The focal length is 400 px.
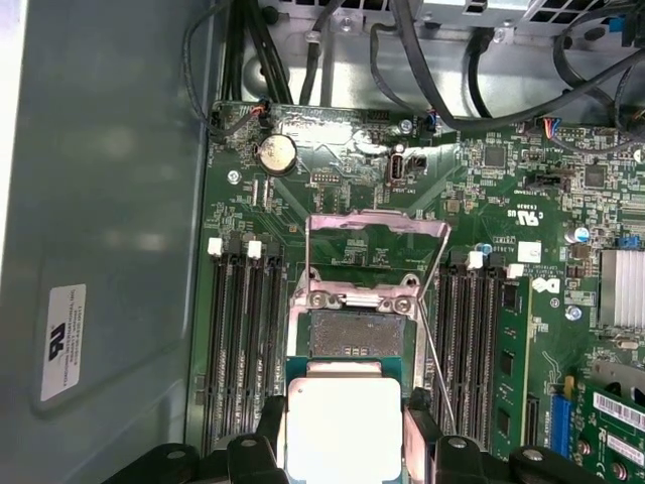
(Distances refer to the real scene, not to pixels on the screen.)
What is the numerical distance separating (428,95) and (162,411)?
0.199m

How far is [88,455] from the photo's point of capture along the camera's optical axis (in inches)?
5.03

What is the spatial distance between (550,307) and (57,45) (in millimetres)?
245

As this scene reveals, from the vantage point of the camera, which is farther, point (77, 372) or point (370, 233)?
point (370, 233)

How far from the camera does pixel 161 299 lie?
181 mm

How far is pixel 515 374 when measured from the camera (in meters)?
0.196

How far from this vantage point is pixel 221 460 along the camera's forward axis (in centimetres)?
10.8

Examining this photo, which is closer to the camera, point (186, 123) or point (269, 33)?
point (186, 123)

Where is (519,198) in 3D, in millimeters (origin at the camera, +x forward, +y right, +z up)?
(226, 113, 28)

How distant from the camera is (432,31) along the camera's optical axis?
0.244 m

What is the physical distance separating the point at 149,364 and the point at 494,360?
0.175 m

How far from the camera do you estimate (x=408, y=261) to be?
0.734ft

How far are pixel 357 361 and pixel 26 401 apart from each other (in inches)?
4.18

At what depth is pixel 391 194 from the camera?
0.226 meters

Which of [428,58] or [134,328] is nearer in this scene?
[134,328]

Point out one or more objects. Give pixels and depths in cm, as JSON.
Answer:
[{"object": "open motherboard socket", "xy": [354, 337], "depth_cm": 21.7}, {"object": "cpu", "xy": [343, 428], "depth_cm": 14.8}]

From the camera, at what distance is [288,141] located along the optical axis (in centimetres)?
22.1

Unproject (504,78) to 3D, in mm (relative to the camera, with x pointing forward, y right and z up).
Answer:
(243, 112, 104)
